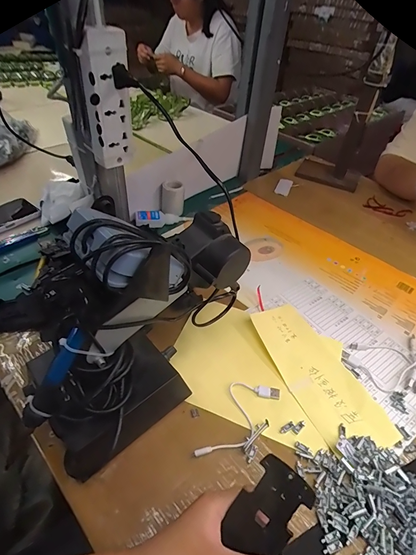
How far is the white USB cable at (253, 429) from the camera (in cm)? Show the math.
Edge pixels: (193, 456), (279, 389)
Physical size ≈ 12.5 cm
Size in pixels = √((279 − 193)² + (456 − 389)²) = 109 px
Focal length ≈ 320 px
Depth = focal length × physical size ÷ size in pixels = 320 × 12.5 ÷ 109 = 36.7 cm
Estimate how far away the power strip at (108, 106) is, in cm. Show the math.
Edge pixels: (101, 25), (111, 168)
Physical size ≈ 19.4 cm
Size in pixels = √((111 − 101)² + (168 − 25)²) = 143 px
Depth = focal length × physical size ÷ size in pixels = 320 × 19.4 ÷ 143 = 43.4 cm
